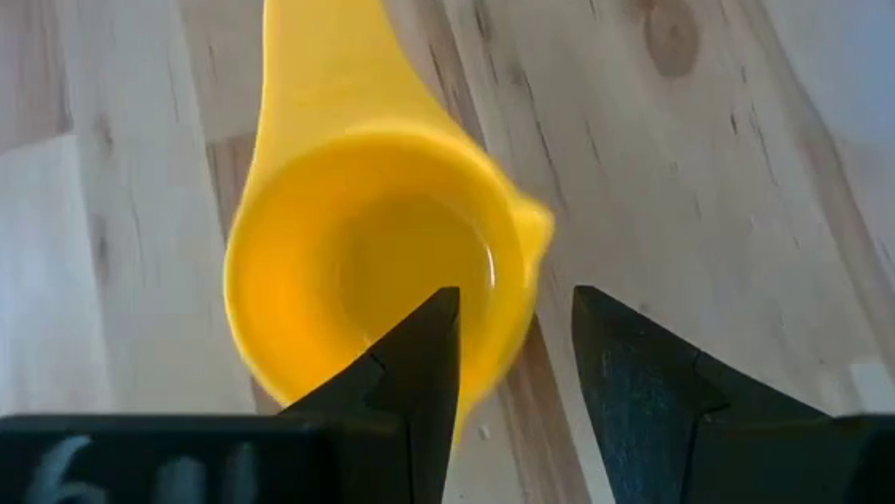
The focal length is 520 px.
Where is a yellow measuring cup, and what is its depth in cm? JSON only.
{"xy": [385, 217], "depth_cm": 14.8}
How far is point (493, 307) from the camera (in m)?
0.138
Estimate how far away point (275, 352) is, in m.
0.122
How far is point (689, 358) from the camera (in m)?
0.073
